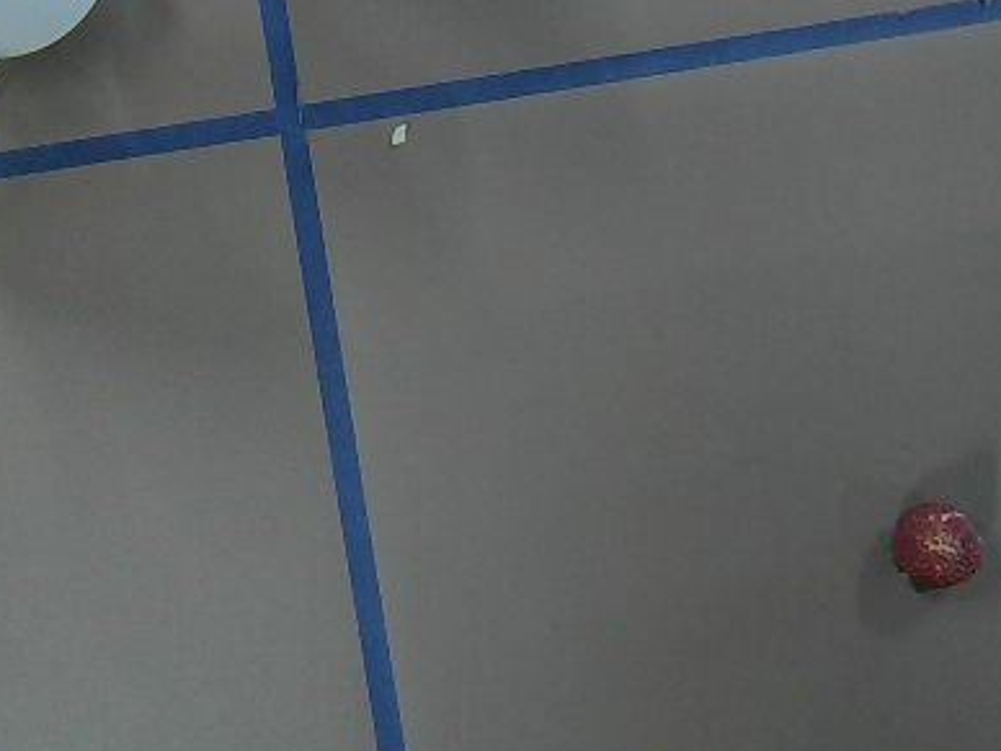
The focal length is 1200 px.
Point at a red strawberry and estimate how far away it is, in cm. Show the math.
Location: (937, 543)
Opposite edges: (893, 547), (981, 547)
Apparent span = 981 - 893 = 88 px
Physical span ≈ 2.9 cm
Distance = focal length × physical span / apparent span = 1200 × 2.9 / 88 = 39.5 cm
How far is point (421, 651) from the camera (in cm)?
43.9
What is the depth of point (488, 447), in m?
0.443
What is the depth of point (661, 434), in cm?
44.5
